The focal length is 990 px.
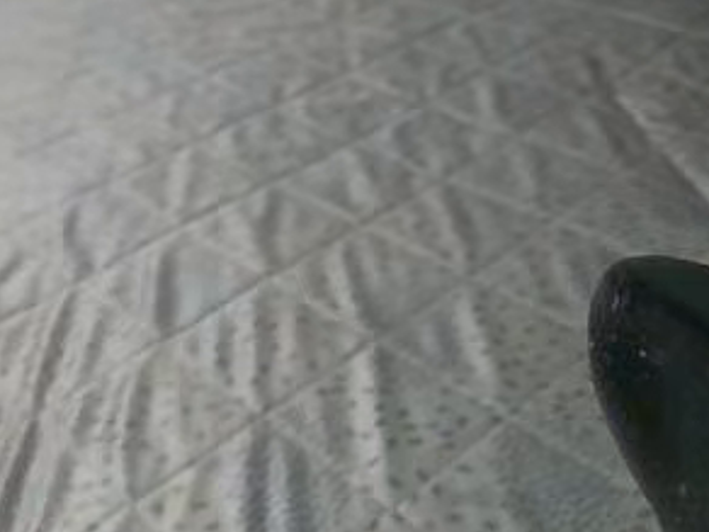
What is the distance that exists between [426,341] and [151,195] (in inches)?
10.41

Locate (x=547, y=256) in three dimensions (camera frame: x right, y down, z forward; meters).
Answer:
(0.133, -0.008, 0.712)

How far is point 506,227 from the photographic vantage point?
73.8cm

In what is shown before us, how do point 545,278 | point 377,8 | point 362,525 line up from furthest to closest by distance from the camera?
1. point 377,8
2. point 545,278
3. point 362,525

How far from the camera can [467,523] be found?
52.5 centimetres

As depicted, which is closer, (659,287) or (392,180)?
(659,287)

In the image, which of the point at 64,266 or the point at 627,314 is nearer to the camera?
the point at 627,314

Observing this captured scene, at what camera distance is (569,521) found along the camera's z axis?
52.9cm

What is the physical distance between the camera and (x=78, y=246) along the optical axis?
0.72m

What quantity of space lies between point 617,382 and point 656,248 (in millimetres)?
644

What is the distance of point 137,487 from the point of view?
53.7 cm

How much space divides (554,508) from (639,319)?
0.46 metres

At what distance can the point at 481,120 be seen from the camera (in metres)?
0.86

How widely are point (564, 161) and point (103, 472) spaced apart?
1.490 feet

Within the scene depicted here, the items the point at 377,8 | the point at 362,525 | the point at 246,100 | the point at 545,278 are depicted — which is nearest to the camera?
the point at 362,525

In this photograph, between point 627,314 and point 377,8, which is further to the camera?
point 377,8

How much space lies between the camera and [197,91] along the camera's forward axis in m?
0.91

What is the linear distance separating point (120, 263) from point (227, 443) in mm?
195

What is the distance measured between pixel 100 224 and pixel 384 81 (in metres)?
0.32

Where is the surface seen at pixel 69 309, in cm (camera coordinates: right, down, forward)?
(-19.5, 3.0, 65.9)

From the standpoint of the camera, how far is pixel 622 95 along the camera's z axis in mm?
899

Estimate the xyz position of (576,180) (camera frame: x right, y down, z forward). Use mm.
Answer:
(170, -67, 790)

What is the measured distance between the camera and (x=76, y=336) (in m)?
0.64
